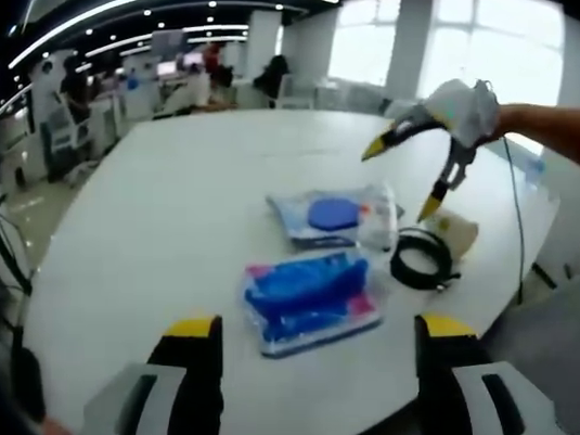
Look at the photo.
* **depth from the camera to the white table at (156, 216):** 34.8 cm
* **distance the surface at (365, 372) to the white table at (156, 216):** 37.7 cm
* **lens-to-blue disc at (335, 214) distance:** 36.6 cm
